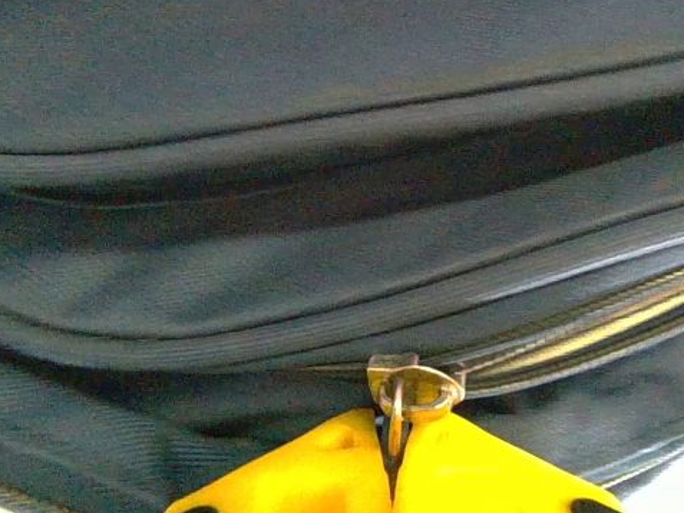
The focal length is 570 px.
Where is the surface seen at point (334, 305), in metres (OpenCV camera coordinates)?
(-0.001, 0.008, 0.089)

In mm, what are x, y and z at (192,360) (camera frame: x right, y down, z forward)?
(-23, 16, 90)

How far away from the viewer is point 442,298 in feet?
0.28

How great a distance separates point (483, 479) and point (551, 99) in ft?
0.18

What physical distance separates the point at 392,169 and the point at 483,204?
0.054 ft

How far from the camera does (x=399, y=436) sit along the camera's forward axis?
8.1 cm

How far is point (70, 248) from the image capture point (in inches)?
3.76

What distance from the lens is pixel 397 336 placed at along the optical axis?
91mm

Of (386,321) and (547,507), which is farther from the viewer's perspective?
(386,321)

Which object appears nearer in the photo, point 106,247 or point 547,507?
point 547,507

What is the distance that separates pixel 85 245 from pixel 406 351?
55 millimetres

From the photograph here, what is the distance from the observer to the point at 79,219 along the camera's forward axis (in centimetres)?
9.5

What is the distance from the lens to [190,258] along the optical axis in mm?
92

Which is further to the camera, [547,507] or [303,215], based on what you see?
[303,215]

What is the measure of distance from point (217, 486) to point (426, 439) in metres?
0.03

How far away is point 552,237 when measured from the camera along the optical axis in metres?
0.09

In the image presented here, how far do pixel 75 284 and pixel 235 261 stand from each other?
0.03m

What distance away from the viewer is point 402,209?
92mm

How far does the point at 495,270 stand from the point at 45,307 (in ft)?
0.24

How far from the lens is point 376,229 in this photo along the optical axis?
91 millimetres

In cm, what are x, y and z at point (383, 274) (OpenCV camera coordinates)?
(0.7, 0.3, 8.8)
